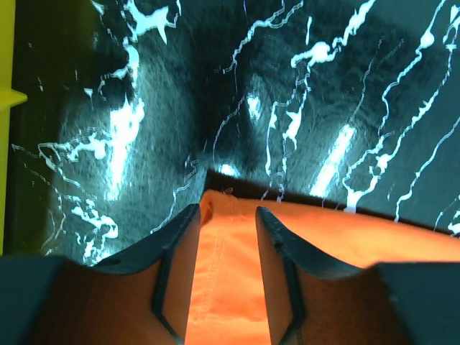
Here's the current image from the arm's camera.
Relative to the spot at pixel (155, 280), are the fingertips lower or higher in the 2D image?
Higher.
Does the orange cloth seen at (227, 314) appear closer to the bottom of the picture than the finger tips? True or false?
True.
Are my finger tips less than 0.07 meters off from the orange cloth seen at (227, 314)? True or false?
False.
